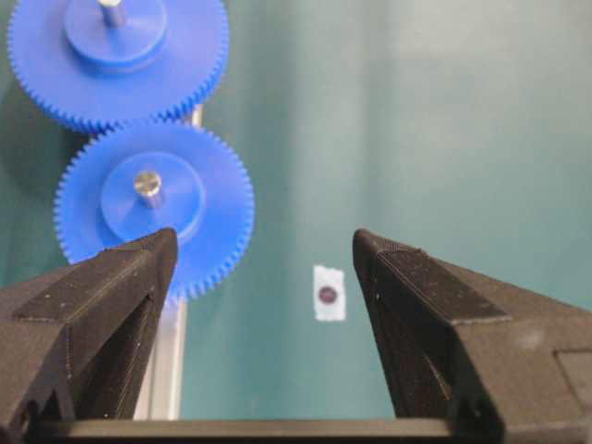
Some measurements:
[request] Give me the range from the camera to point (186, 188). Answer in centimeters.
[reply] 29.4 cm
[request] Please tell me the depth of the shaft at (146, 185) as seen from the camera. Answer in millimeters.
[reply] 276 mm
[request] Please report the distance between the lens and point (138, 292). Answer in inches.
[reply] 5.2 in
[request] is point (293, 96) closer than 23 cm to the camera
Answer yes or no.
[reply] no
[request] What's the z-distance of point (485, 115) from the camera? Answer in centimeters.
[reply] 42.8 cm
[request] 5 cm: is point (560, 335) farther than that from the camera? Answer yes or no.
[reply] yes
